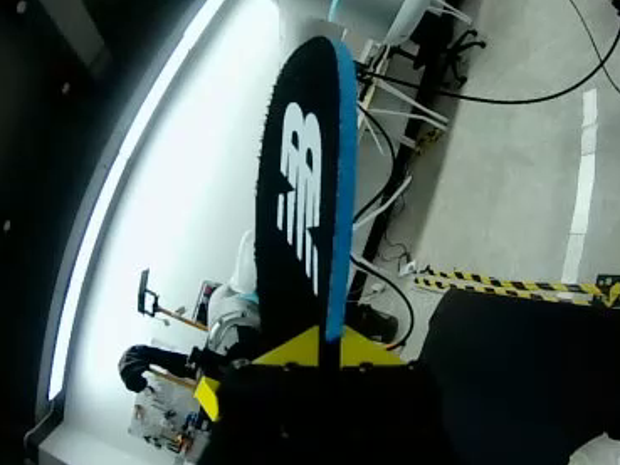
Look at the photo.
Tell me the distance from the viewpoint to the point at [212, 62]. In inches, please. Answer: 122.0 in
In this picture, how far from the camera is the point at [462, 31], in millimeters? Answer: 3002 mm
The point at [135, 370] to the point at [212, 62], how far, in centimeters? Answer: 282.6 cm
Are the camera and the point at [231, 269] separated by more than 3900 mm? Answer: no
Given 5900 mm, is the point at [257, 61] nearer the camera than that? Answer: yes
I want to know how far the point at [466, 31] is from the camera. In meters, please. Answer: 2.803 m
